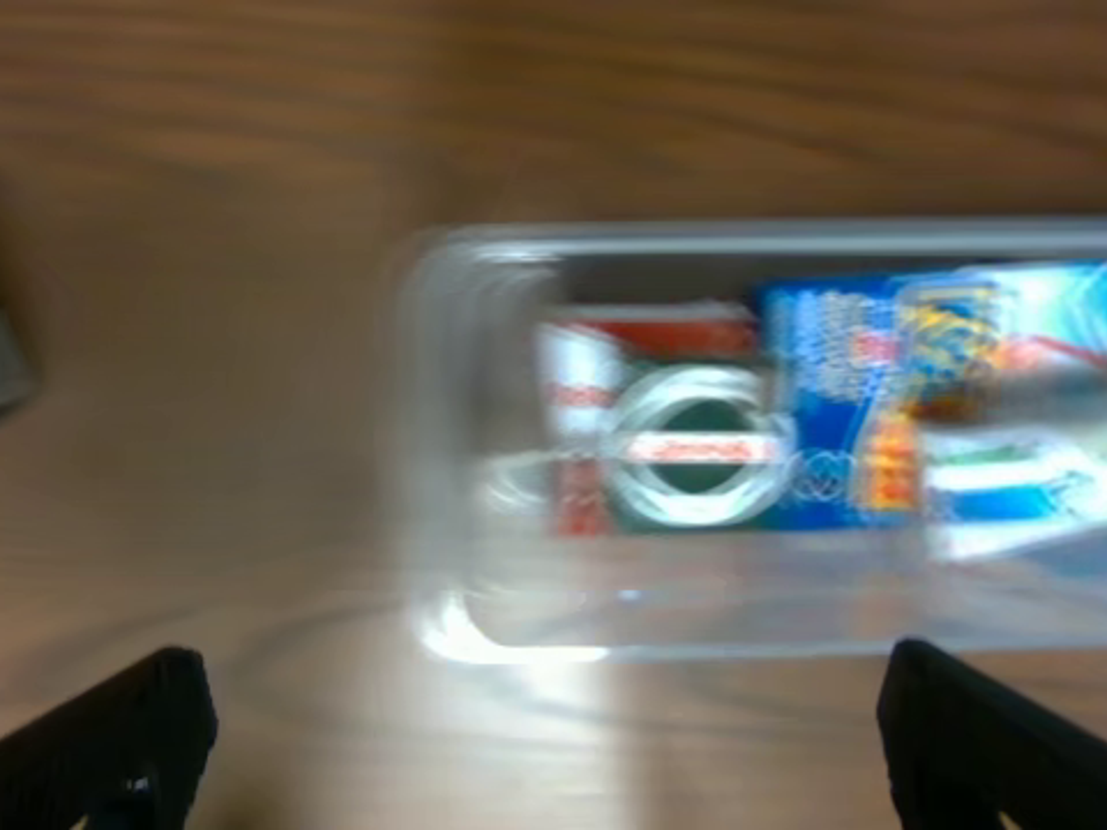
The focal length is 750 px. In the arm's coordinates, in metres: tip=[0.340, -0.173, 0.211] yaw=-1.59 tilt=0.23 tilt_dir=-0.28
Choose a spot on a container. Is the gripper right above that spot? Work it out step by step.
Container: at (529, 595)
Going straight down, the gripper lands at: (493, 375)
Error right in the image ~ 0.016 m
Error up in the image ~ -0.100 m
Image right, in the arm's axes = (cos(yaw), sin(yaw)) = (cos(-1.59), sin(-1.59)) = (-0.019, -1.000)
Image up, in the arm's axes = (-sin(yaw), cos(yaw)) = (1.000, -0.019)
Move = error right * image right + error up * image up = 0.016 * (-0.019, -1.000) + (-0.100) * (1.000, -0.019) = (-0.100, -0.014) m
Target = tip + move = (0.340, -0.173) + (-0.100, -0.014) = (0.240, -0.187) m
Distance to move = sqrt((-0.100)**2 + (-0.014)**2) = 0.101 m
Lined up (within 0.02 m)? 0.101 >= 0.02, so no
